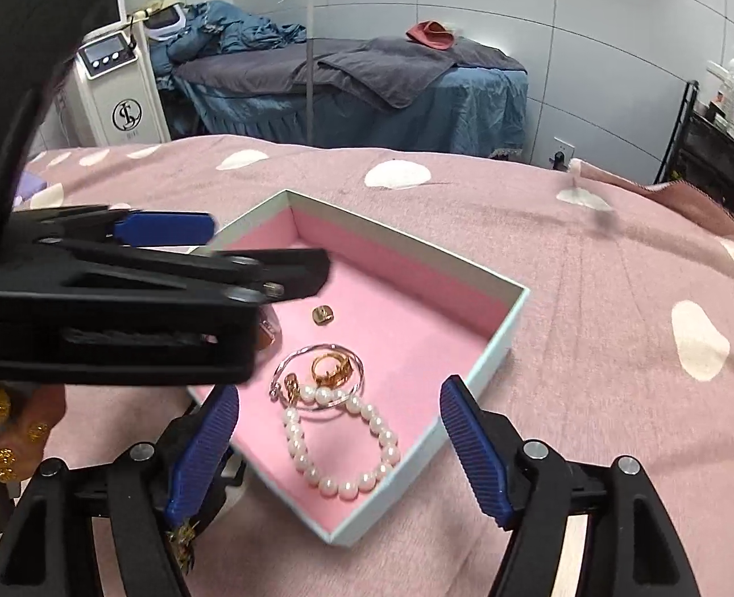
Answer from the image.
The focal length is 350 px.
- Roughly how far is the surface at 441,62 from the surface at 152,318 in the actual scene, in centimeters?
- 82.2 centimeters
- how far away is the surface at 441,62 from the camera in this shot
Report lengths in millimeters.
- 646 millimeters
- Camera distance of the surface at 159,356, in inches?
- 2.5 inches
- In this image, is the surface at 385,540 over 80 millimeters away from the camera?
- yes
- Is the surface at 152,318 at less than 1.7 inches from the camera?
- no
